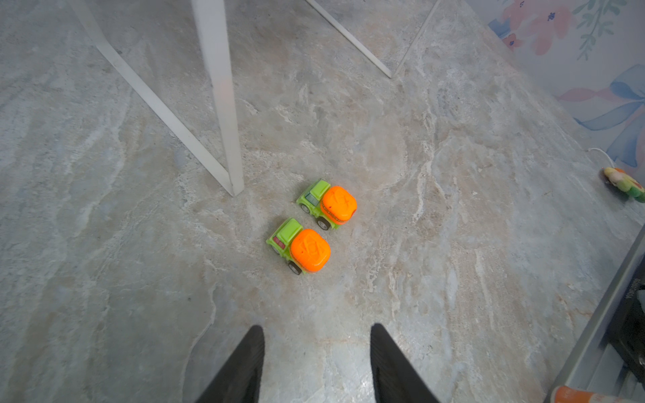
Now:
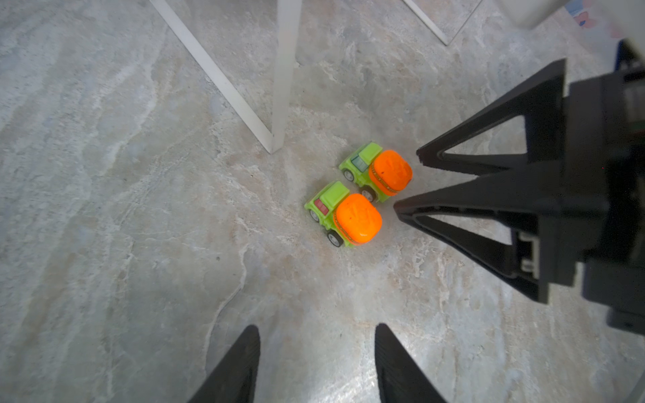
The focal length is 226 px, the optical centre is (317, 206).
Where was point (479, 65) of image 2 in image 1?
[420, 93]
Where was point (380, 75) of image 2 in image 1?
[332, 111]
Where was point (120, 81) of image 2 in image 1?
[89, 146]
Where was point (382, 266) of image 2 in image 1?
[339, 286]
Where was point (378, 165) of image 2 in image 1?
[326, 200]
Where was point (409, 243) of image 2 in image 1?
[363, 262]
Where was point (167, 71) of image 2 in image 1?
[133, 131]
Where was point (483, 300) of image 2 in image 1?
[431, 304]
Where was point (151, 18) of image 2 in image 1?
[116, 83]
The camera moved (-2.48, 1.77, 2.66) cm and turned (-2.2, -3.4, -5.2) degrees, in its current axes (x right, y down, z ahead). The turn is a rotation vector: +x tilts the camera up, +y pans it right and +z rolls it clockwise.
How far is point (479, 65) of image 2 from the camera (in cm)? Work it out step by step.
Same point in image 1: (420, 93)
Lens distortion: small, but non-square pixels can throw off triangulation
Estimated depth ≈ 30.3 cm
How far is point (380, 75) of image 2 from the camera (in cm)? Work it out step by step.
Same point in image 1: (332, 111)
Lens distortion: small, but non-square pixels can throw off triangulation
Estimated depth ≈ 24.9 cm
